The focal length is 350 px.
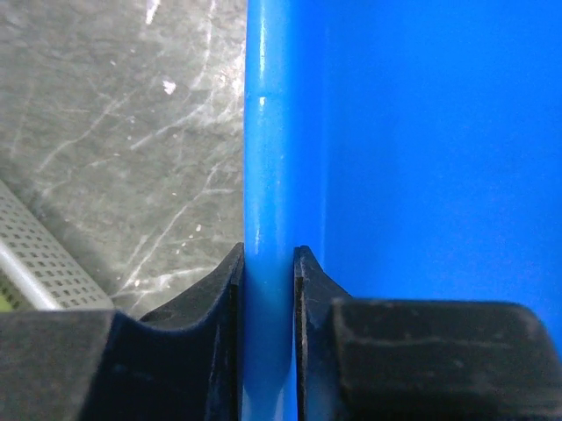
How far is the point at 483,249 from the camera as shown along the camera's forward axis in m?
0.239

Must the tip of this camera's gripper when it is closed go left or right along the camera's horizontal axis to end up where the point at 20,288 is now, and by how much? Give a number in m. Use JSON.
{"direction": "left", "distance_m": 0.172}

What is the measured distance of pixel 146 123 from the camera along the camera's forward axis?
0.328 meters

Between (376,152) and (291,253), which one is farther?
(376,152)

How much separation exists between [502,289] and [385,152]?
12.6 centimetres

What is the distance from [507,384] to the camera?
0.030 meters

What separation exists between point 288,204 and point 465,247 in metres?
0.169

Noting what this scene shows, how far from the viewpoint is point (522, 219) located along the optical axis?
236mm

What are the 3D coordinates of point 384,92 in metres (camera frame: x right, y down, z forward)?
(0.067, -0.080, 0.239)

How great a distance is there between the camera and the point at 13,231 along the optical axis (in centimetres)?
28.0

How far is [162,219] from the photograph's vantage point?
0.328 m

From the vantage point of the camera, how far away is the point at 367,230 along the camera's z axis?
0.797 ft

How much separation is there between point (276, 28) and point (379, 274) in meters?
0.176

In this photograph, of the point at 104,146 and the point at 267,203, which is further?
the point at 104,146

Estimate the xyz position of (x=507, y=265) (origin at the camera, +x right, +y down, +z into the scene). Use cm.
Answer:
(15.4, 4.0, 23.9)

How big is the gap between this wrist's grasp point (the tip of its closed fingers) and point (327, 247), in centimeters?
10.0

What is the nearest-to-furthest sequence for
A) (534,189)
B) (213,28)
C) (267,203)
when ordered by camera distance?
(267,203)
(534,189)
(213,28)

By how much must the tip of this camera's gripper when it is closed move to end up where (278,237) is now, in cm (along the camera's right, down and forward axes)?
(0.0, -0.6, -2.4)

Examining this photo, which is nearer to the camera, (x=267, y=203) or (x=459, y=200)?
(x=267, y=203)

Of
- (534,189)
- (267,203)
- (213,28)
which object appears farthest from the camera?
(213,28)

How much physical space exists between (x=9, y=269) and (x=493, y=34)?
1.191 feet

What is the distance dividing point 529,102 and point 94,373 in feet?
0.934

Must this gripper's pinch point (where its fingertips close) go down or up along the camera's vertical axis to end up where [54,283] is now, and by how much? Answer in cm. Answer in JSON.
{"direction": "down", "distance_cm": 4.0}

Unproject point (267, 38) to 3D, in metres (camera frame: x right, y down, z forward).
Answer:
(-0.008, -0.064, 0.128)

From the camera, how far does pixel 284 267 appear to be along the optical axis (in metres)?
0.125

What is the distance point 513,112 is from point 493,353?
25.5cm

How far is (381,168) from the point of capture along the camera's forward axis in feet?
0.790
